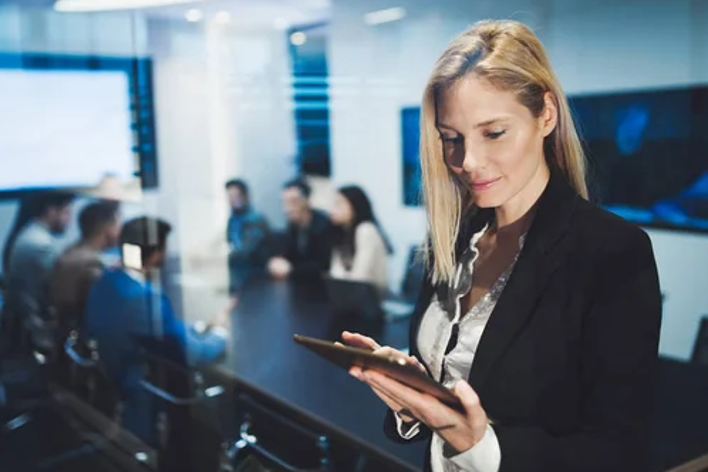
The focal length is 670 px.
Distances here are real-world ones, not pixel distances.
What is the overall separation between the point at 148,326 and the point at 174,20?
123cm

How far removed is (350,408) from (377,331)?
18.2 inches

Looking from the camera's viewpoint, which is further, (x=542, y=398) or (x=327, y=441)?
(x=327, y=441)

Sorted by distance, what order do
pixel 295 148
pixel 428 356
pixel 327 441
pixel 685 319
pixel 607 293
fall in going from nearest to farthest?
1. pixel 607 293
2. pixel 428 356
3. pixel 327 441
4. pixel 685 319
5. pixel 295 148

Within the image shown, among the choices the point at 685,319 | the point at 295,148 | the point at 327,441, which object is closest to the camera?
the point at 327,441

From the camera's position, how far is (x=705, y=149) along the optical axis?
2.47 meters

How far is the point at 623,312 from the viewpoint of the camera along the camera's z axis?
2.94 feet

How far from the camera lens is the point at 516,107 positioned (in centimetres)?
101

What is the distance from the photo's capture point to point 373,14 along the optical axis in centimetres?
316

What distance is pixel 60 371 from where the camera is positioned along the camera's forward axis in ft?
9.29

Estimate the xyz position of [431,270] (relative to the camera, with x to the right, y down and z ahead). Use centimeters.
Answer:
(13, 6, 117)

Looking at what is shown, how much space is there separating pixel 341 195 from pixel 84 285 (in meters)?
1.17

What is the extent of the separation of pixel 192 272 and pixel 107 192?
48 cm

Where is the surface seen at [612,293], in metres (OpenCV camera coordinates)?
(0.35, 0.08, 0.90)

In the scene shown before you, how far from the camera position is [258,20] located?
2729mm

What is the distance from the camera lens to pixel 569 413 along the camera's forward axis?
0.96 metres

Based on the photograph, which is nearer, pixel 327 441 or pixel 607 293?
pixel 607 293

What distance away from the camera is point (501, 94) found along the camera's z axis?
3.30 feet

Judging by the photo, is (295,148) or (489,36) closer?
(489,36)

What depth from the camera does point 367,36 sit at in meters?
3.11

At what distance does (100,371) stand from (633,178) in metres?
2.25

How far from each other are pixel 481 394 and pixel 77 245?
7.37 ft

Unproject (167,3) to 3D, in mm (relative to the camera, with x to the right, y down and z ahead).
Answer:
(-728, -906, 2602)
